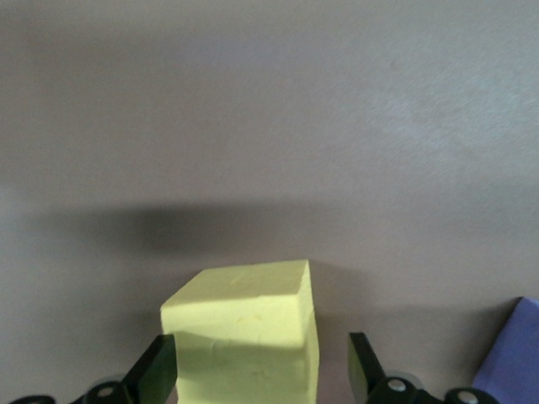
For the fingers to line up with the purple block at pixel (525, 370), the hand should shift five inches right.
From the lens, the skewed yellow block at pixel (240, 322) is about six inches away.
